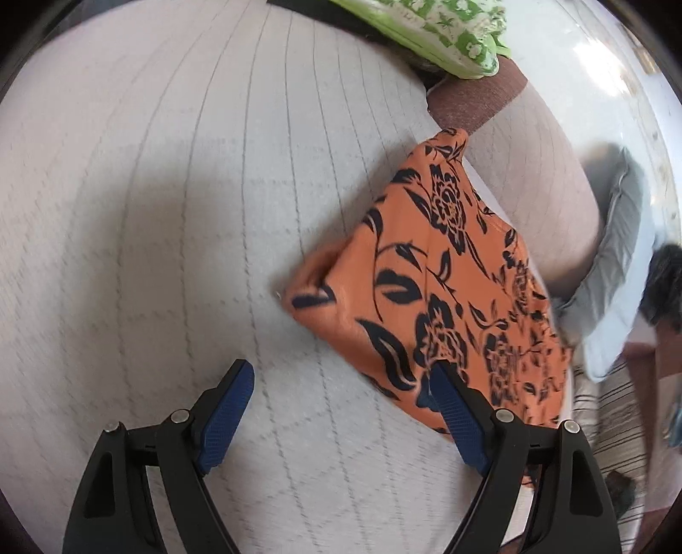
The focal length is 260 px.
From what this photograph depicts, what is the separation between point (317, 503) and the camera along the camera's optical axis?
0.397 ft

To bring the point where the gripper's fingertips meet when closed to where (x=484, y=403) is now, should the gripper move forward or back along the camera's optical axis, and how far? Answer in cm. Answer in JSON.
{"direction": "back", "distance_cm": 5.5}

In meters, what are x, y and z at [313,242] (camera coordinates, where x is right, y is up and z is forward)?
(-0.016, 0.032, 0.164)

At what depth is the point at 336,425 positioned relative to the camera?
0.143 meters

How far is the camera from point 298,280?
13.1 cm

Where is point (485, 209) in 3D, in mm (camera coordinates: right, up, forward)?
(179, 103, 275)

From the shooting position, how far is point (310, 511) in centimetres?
11.7

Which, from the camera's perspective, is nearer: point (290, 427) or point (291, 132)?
point (290, 427)

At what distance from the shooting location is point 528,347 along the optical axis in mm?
268

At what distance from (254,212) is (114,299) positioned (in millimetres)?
95

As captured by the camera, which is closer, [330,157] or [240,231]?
[240,231]

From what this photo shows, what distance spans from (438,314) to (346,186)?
117 mm

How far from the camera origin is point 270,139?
165 millimetres

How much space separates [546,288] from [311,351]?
61.8 cm

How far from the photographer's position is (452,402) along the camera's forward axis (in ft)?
0.283

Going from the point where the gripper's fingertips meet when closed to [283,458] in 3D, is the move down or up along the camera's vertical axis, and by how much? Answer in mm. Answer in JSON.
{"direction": "down", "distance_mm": 56}

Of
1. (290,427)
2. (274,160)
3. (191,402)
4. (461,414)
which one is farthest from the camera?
(274,160)

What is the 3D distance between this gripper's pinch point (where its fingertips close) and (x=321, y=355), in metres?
0.022

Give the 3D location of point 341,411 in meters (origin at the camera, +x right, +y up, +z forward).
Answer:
(0.001, -0.071, 0.147)

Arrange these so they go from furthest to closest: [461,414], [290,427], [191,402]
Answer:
1. [290,427]
2. [191,402]
3. [461,414]

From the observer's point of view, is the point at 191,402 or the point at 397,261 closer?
the point at 191,402

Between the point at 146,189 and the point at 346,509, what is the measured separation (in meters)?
0.234

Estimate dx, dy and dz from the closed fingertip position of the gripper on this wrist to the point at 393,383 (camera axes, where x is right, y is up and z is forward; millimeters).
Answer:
(29, -14, 3)

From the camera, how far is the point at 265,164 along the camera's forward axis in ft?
0.518

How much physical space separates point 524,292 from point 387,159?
254 millimetres

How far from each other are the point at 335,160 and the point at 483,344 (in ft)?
0.647

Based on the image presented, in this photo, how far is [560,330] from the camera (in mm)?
465
